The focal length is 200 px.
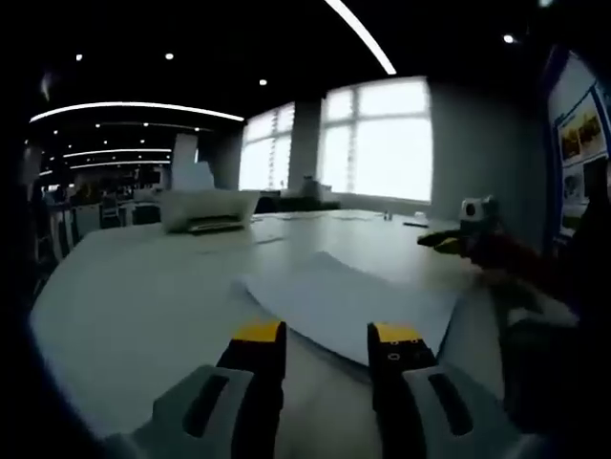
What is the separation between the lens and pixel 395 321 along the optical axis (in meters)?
0.223

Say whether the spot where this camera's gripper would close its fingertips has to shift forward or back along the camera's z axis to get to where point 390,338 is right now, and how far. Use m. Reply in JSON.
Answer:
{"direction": "back", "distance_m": 0.038}

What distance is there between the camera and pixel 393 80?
85.06 inches

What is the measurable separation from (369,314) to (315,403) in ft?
0.495

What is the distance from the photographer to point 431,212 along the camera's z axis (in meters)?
2.155

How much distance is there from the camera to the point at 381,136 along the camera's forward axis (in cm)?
244.8

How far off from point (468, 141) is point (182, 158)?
6283mm

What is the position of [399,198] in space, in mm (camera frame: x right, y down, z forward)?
(969, -395, 2392)

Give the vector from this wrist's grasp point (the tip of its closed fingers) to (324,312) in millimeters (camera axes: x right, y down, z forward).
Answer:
(4, 56, 121)

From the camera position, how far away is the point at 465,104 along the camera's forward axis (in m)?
1.652

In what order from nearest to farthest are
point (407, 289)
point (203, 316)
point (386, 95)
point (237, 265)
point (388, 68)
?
point (203, 316), point (407, 289), point (237, 265), point (388, 68), point (386, 95)

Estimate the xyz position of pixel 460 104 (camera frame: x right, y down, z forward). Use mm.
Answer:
(1715, -1551, 1692)

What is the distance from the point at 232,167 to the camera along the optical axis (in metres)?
4.733

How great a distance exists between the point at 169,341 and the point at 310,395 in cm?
15.0

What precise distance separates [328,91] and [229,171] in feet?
11.073

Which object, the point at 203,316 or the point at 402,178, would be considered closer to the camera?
the point at 203,316

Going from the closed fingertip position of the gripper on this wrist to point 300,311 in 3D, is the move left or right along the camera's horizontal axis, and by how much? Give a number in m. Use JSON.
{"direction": "left", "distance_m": 0.026}

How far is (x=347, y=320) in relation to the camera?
8.95 inches

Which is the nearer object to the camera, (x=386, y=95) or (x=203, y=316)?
(x=203, y=316)

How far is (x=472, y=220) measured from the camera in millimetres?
327

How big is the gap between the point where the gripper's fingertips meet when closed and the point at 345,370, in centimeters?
8.0

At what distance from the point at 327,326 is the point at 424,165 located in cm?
246.9

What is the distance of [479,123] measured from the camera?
159.3cm

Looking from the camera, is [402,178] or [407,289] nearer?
[407,289]

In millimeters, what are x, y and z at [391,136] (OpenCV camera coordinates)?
(919, -1239, 2360)

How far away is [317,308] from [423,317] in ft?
0.474

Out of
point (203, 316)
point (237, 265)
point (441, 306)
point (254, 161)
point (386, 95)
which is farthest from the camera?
point (254, 161)
